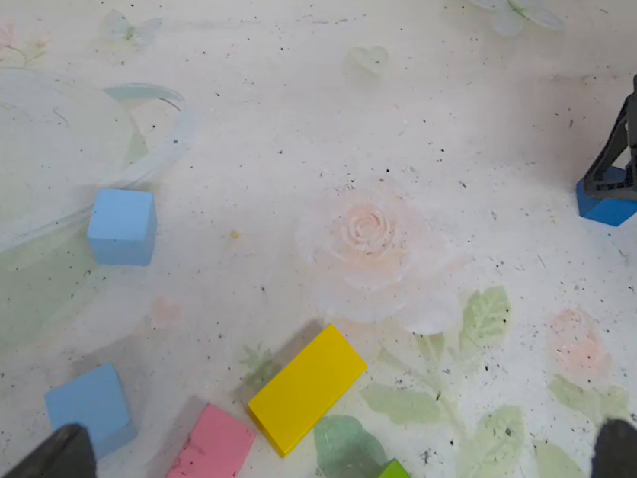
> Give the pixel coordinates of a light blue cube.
x=93, y=406
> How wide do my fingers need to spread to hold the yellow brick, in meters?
0.031
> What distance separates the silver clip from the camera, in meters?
Silver clip not found.
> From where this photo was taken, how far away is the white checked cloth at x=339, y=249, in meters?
Not found.
